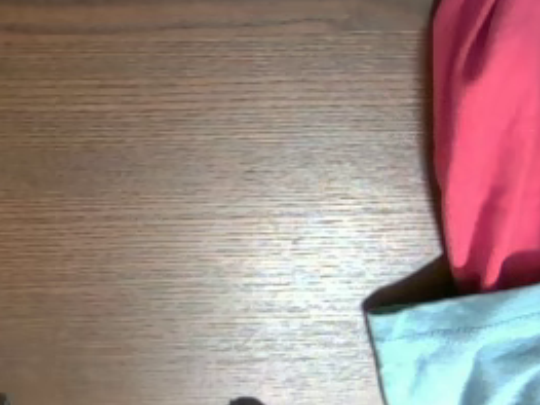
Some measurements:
### I'd like the distance from the camera to the point at [403, 54]. Round it.
0.26 meters

### Judge whether the point at [130, 243] lies more than 0.1 meters away from the camera. Return a boolean.
true

### distance camera the point at [247, 19]
Round it.
0.23 meters

### From the camera's point of view, which is nearer: the point at [514, 346] or the point at [181, 83]?
the point at [181, 83]

### What's the straight distance from the point at [249, 262] over to the point at [181, 83]? Round it.
0.08 meters

### Tell me how far it is between the point at [403, 54] and the point at [130, 243]. Round it.
0.12 meters

### Depth to the point at [323, 79], please. Round it.
0.25 meters

